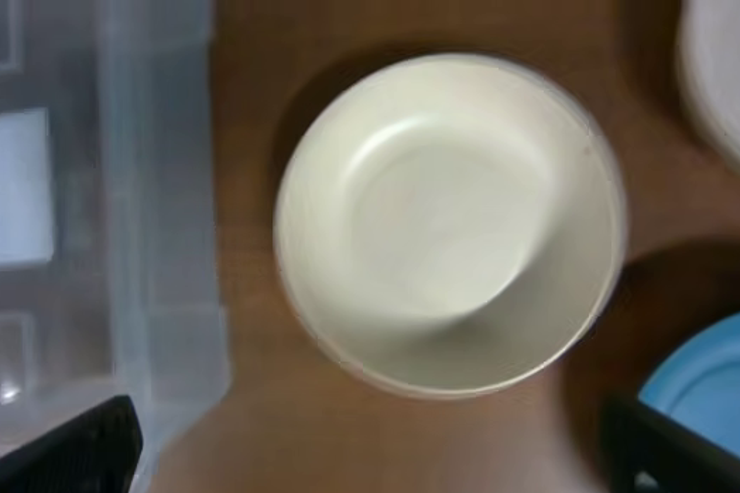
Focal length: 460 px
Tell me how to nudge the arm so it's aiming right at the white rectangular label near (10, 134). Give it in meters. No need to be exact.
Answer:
left by 0.29 m, up by 0.00 m
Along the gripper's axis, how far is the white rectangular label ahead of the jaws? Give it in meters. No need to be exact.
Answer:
0.31 m
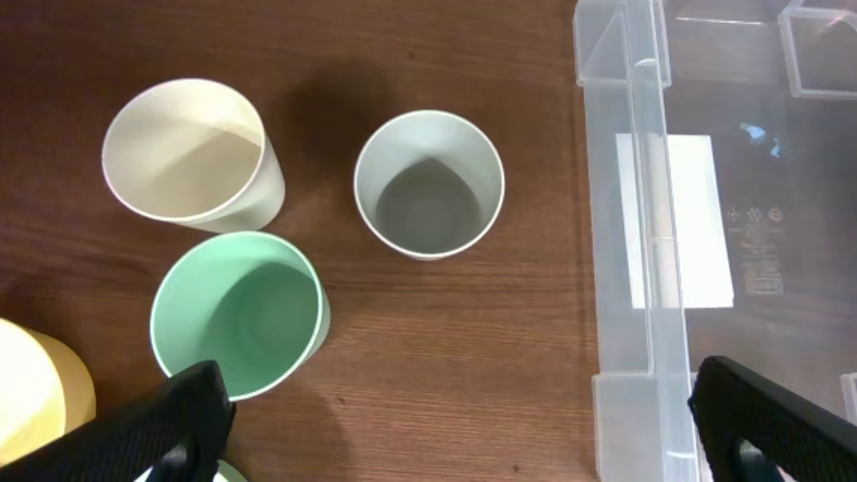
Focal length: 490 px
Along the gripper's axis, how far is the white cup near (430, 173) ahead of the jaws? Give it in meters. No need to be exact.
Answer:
0.23 m
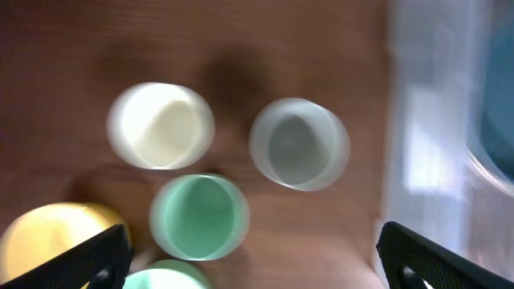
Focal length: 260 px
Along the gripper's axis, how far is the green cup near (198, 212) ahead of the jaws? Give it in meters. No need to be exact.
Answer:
0.17 m
